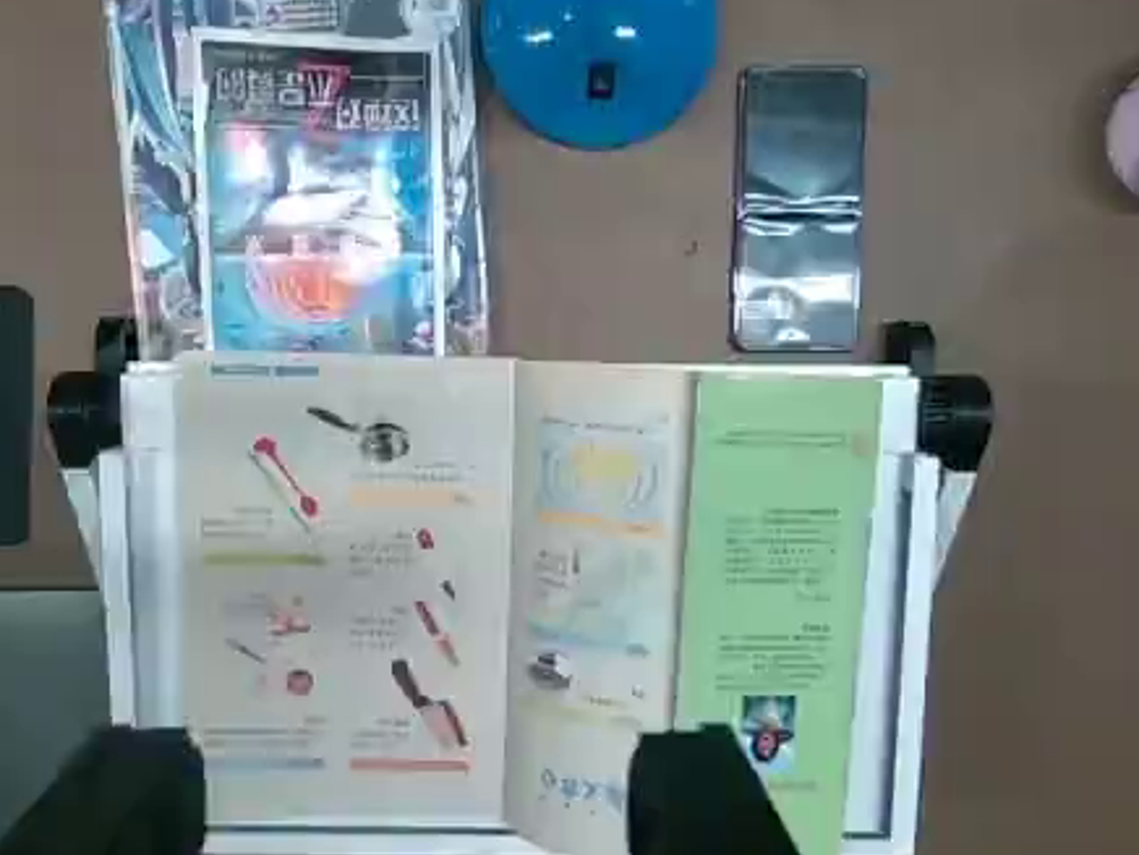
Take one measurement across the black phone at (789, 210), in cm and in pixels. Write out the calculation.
Real size: about 7.6 cm
Endpoints: (734, 209), (862, 212)
Size in pixels = sqrt((862 - 734)^2 + (212 - 209)^2) = 128 px
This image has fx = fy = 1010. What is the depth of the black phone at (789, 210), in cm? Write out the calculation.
Depth = focal length * real size / size in pixels = 1010 * 7.6 / 128 = 60.0 cm
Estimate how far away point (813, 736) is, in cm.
46.8
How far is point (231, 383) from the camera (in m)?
0.491
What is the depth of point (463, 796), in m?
0.523
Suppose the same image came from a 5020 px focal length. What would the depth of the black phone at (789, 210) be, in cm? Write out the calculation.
Depth = focal length * real size / size in pixels = 5020 * 7.6 / 128 = 298.1 cm
